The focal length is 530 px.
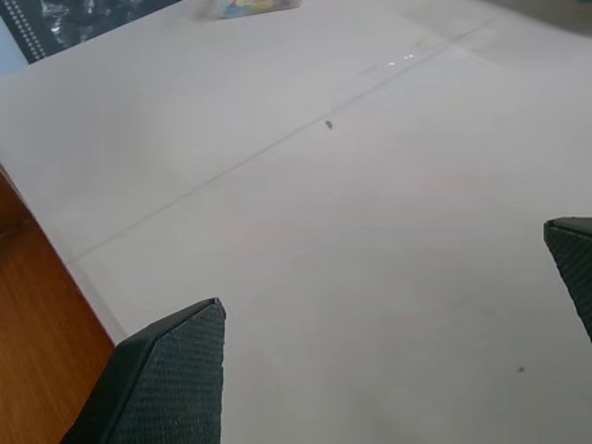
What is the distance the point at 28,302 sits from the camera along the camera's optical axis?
0.973 feet

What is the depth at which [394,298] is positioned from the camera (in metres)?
0.221

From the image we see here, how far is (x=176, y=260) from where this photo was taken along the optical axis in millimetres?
289

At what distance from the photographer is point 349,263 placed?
0.814 feet

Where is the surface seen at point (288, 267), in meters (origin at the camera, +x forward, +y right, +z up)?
(0.258, -0.003, -0.022)

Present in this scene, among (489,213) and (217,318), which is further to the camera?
(489,213)

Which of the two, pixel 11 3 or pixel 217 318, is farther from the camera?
pixel 11 3

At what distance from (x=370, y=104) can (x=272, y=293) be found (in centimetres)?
17.8

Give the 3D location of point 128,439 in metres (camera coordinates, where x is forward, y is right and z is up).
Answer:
(0.066, -0.021, -0.027)

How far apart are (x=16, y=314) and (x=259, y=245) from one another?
135 millimetres

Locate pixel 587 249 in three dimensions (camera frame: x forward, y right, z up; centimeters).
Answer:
(8.3, 4.8, -0.4)

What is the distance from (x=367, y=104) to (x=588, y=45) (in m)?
0.172

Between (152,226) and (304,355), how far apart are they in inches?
5.80

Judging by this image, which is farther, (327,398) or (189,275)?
(189,275)

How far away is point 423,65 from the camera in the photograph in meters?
0.392

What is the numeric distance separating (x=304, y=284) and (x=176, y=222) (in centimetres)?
10.7

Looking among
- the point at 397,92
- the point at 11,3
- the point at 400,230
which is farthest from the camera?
the point at 11,3

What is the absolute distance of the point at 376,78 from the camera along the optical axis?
1.289 ft

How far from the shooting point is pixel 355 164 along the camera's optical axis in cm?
31.5

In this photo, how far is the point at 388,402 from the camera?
182mm

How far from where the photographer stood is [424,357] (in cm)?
19.2

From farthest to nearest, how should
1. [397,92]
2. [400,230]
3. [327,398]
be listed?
[397,92], [400,230], [327,398]

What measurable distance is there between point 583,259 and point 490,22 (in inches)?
15.91
